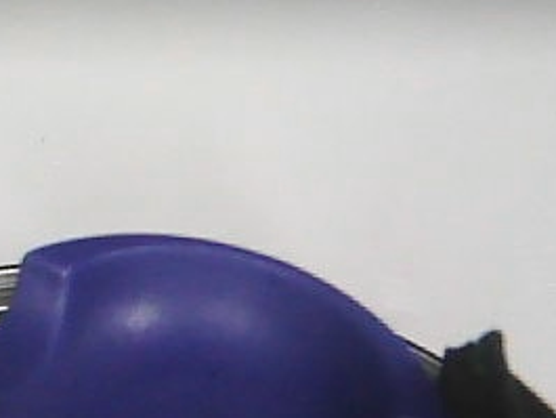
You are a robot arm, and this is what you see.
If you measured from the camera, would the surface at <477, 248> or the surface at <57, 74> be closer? the surface at <57, 74>
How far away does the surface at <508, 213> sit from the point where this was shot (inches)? around 18.6 inches
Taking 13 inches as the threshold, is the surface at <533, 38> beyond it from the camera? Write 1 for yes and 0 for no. 1
